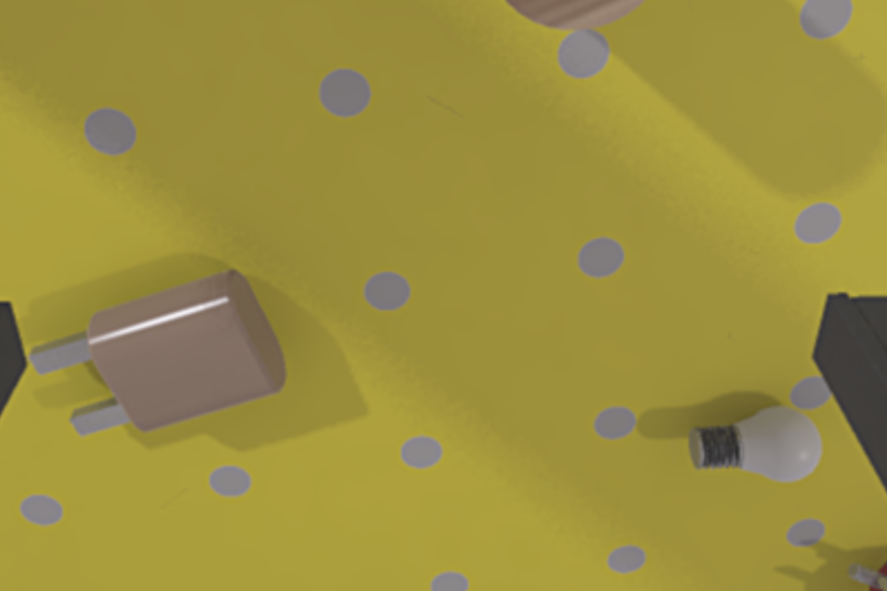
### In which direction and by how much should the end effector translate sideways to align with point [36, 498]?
Left: 11.3 cm

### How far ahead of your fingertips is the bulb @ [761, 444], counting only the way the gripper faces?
~10.7 cm

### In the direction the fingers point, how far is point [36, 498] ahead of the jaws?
~11.4 cm

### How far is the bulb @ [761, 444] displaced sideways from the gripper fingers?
Right: 9.4 cm

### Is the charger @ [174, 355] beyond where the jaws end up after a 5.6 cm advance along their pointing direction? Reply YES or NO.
YES

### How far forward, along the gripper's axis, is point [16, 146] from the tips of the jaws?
~11.9 cm

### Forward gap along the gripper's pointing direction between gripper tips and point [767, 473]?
~10.5 cm

